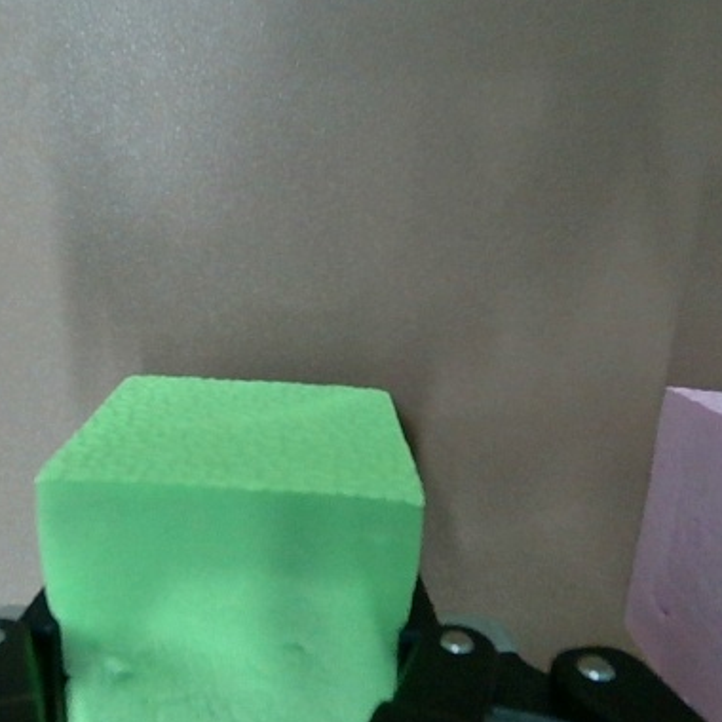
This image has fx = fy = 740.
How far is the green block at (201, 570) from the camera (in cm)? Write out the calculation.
Actual size ≈ 5.9 cm
Opposite edges: (44, 570), (417, 570)
Size in the image = 417 − 44 = 373 px
Depth = focal length × actual size / size in the image = 740 × 5.9 / 373 = 11.7 cm
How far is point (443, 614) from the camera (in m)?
0.187
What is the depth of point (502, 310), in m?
0.178
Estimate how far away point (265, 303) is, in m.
0.179
